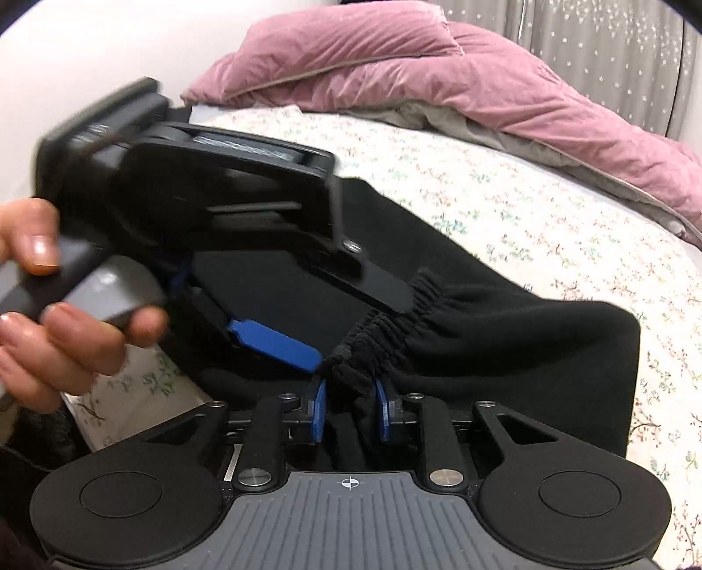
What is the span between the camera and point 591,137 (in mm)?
504

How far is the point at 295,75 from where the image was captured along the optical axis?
698 millimetres

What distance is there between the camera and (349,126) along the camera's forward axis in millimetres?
628

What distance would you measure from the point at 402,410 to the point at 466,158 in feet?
1.852

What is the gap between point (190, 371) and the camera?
0.611ft

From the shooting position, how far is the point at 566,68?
4.387ft

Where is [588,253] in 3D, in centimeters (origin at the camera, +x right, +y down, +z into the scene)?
(30.3, -6.9, 33.7)

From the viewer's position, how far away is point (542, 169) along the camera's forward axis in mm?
569

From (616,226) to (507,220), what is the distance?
27.3cm

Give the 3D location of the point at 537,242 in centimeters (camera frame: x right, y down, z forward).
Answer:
(22.0, -7.7, 33.9)

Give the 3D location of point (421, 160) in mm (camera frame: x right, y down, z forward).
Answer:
(114, -244, 497)

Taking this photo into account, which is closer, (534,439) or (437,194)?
(534,439)

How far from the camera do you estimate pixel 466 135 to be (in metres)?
0.622

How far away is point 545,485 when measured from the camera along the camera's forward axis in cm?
4.9

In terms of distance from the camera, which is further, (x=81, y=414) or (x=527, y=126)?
(x=527, y=126)

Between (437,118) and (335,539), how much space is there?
30.97 inches

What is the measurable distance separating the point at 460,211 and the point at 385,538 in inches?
15.09

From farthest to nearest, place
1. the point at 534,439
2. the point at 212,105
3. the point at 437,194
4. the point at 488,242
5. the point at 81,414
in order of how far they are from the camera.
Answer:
the point at 212,105
the point at 437,194
the point at 488,242
the point at 81,414
the point at 534,439

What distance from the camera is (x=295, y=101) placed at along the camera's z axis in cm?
75.2

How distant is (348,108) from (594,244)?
65.5cm

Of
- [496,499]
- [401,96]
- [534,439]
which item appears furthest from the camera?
[401,96]

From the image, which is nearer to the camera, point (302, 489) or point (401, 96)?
point (302, 489)

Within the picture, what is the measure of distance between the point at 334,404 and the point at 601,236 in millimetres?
473
